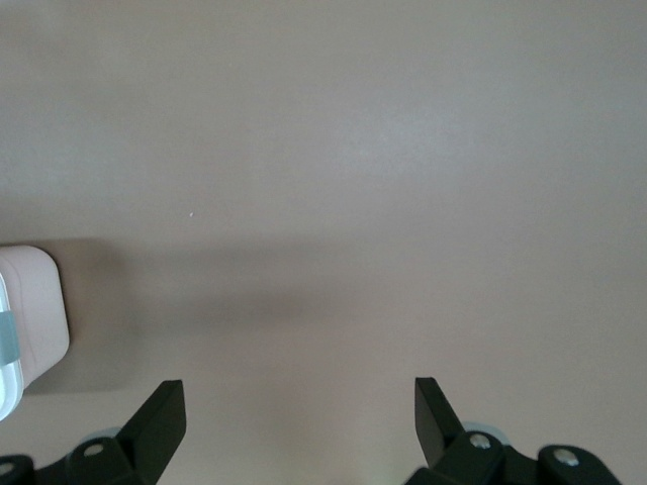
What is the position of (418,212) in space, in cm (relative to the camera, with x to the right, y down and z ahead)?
(13.7, -4.7, 58.1)

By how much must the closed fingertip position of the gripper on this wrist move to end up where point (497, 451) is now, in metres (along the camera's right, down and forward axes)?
(0.055, -0.006, -0.064)

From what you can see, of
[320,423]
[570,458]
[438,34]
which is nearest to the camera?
[570,458]

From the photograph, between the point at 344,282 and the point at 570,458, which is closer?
the point at 570,458

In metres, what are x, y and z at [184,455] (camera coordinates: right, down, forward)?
(-0.240, 0.358, 0.658)

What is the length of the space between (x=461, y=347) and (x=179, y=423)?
1.758 feet

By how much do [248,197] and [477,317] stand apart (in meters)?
0.396

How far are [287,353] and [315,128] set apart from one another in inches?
13.72

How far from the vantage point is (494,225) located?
0.579 metres

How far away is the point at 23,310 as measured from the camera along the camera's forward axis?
1.690ft

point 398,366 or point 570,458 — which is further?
point 398,366

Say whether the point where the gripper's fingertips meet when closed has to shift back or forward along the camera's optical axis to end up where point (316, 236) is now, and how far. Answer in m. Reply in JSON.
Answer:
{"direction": "forward", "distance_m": 0.428}

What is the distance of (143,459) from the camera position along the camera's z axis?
0.120 meters

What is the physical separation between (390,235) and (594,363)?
379 mm

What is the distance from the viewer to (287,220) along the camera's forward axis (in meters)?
0.591

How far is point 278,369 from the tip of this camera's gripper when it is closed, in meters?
0.489

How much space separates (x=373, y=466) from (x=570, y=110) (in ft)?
2.062

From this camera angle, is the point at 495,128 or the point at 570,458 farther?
the point at 495,128

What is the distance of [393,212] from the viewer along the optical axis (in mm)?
582

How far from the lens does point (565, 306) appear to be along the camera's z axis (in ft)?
1.946

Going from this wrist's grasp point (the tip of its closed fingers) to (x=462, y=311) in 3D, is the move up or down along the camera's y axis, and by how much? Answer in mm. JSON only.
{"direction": "down", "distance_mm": 44}

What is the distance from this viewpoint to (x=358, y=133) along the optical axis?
567 mm

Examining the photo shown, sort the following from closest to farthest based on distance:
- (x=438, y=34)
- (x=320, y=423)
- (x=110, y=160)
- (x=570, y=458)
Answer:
1. (x=570, y=458)
2. (x=438, y=34)
3. (x=110, y=160)
4. (x=320, y=423)

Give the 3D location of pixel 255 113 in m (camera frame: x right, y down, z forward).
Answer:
(-0.103, -0.190, 0.568)

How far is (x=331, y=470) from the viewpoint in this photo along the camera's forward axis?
25.65 inches

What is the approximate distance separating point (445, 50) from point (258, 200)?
34.2cm

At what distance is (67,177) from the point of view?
0.594 metres
